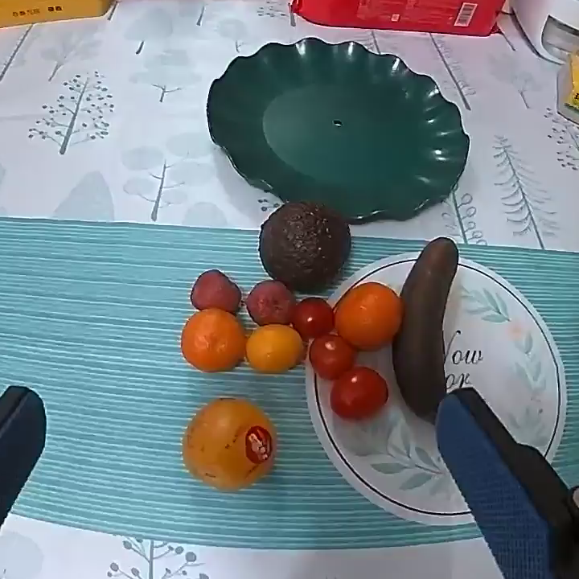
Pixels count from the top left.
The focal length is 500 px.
[request] Viewing this photo the right way up, on which side of the avocado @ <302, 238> does the orange @ <213, 340> appear: left or right?
[reply] left
[request] To get the orange @ <213, 340> sliding away from the avocado, which side of it do I hit, left or right, camera view?
[reply] right
